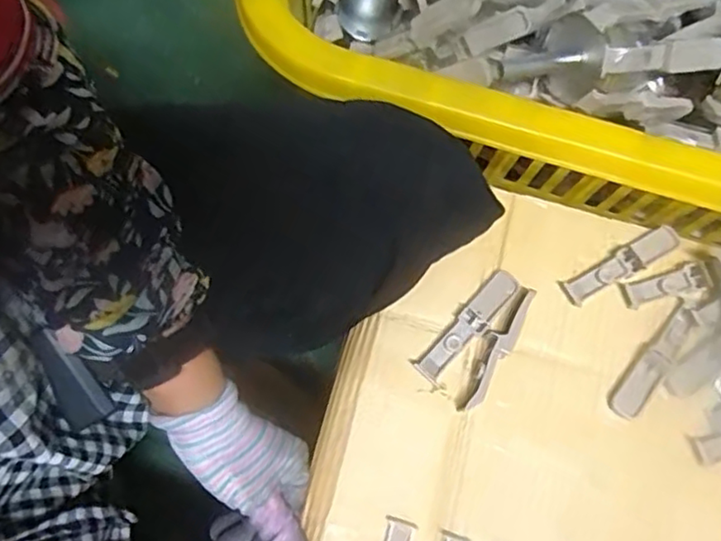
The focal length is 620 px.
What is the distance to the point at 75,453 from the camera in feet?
1.267

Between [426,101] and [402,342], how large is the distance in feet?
0.543

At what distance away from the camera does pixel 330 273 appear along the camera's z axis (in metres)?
0.697

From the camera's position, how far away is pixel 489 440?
1.404ft

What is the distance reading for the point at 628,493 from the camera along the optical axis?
1.406 feet

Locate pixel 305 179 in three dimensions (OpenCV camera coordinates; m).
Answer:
(-0.063, -0.103, 0.705)

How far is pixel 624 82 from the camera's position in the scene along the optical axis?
0.438 meters

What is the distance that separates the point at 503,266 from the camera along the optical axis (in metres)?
0.462

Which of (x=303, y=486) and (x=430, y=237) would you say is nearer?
(x=303, y=486)

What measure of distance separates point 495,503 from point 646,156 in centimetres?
23.8

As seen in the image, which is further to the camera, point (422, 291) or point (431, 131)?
point (431, 131)

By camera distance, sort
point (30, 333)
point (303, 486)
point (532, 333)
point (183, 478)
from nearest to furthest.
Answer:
point (30, 333), point (303, 486), point (532, 333), point (183, 478)

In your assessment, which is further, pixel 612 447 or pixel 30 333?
pixel 612 447

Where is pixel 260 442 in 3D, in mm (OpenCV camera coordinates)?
(-65, 110, 396)

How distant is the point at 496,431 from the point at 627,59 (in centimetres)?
26.1

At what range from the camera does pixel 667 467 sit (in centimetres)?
43.4

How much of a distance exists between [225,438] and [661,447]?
0.295 metres

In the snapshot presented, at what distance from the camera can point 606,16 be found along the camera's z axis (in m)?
0.416

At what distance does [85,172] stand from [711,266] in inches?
16.66

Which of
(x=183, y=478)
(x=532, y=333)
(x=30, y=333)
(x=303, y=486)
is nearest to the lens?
(x=30, y=333)

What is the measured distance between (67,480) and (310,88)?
0.333 meters

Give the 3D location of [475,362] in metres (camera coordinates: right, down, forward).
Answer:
(0.081, 0.065, 0.442)

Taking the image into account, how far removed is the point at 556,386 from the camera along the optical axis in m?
0.445
